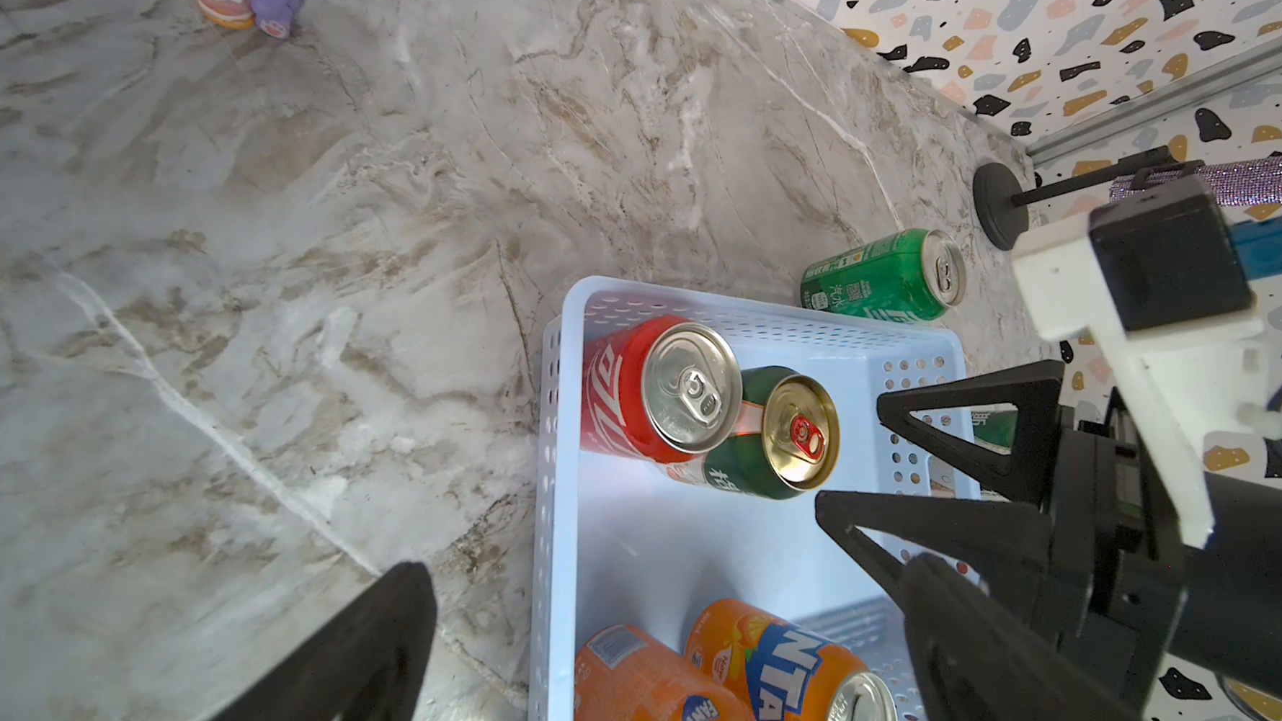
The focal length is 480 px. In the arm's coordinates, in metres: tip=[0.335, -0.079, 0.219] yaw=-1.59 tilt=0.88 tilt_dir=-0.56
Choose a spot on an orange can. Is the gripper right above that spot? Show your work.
Orange can: at (797, 678)
Going straight down, the gripper lands at: (467, 494)
Gap right in the image: about 0.146 m
Gap up in the image: about -0.082 m
Image right, in the arm's axes = (cos(yaw), sin(yaw)) = (cos(-1.59), sin(-1.59)) = (-0.019, -1.000)
Image up, in the arm's axes = (-sin(yaw), cos(yaw)) = (1.000, -0.019)
Move = gap right * image right + gap up * image up = 0.146 * (-0.019, -1.000) + (-0.082) * (1.000, -0.019) = (-0.085, -0.144) m
Target = tip + move = (0.335, -0.079) + (-0.085, -0.144) = (0.250, -0.223) m
Length of the move = sqrt((-0.085)^2 + (-0.144)^2) = 0.167 m
Lined up (within 0.02 m)? 0.167 >= 0.02, so no
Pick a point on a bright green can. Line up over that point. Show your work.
Bright green can: at (898, 279)
Going straight down, the gripper lands at: (467, 494)
Gap right in the image: about 0.256 m
Gap up in the image: about 0.128 m
Image right, in the arm's axes = (cos(yaw), sin(yaw)) = (cos(-1.59), sin(-1.59)) = (-0.019, -1.000)
Image up, in the arm's axes = (-sin(yaw), cos(yaw)) = (1.000, -0.019)
Move = gap right * image right + gap up * image up = 0.256 * (-0.019, -1.000) + 0.128 * (1.000, -0.019) = (0.123, -0.258) m
Target = tip + move = (0.335, -0.079) + (0.123, -0.258) = (0.458, -0.337) m
Length of the move = sqrt(0.123^2 + (-0.258)^2) = 0.286 m
Lined up before moving (within 0.02 m)? 0.286 >= 0.02, so no
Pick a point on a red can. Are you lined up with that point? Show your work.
Red can: at (662, 374)
Going straight down, the gripper lands at: (467, 494)
Gap right in the image: about 0.055 m
Gap up in the image: about 0.051 m
Image right, in the arm's axes = (cos(yaw), sin(yaw)) = (cos(-1.59), sin(-1.59)) = (-0.019, -1.000)
Image up, in the arm's axes = (-sin(yaw), cos(yaw)) = (1.000, -0.019)
Move = gap right * image right + gap up * image up = 0.055 * (-0.019, -1.000) + 0.051 * (1.000, -0.019) = (0.050, -0.056) m
Target = tip + move = (0.335, -0.079) + (0.050, -0.056) = (0.385, -0.135) m
Length of the move = sqrt(0.050^2 + (-0.056)^2) = 0.075 m
Lined up (within 0.02 m)? 0.075 >= 0.02, so no
